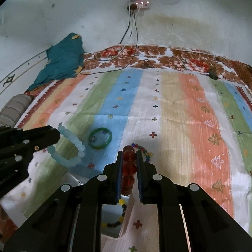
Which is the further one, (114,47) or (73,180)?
(114,47)

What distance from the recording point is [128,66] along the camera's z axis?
67.8 cm

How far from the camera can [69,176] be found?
0.700 feet

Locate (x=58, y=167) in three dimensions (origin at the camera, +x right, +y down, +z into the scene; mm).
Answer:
(-186, 114, 276)

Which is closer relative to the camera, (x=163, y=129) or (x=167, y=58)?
(x=163, y=129)

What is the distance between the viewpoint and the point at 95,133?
35.5cm

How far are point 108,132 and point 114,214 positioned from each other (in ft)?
0.738

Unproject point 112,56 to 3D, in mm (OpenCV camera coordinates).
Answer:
(-109, -525, 797)

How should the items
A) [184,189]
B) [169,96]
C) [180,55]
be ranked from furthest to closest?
[180,55], [169,96], [184,189]

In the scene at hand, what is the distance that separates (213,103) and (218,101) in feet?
0.114

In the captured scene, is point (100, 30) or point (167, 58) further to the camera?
point (100, 30)

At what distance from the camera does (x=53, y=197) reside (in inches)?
2.09

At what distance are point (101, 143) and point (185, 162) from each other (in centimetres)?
22.7

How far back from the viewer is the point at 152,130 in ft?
1.082

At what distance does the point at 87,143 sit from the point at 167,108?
0.278 meters

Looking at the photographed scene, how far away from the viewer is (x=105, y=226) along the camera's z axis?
0.176 meters

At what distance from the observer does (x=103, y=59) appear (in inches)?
31.03

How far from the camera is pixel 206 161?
0.801ft

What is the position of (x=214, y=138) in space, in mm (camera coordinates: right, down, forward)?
(260, 37, 279)

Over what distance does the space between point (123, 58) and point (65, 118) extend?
1.985 feet

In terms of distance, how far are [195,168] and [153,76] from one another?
0.480 metres

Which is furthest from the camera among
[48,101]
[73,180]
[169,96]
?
[48,101]

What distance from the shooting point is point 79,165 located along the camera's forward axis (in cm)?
28.4
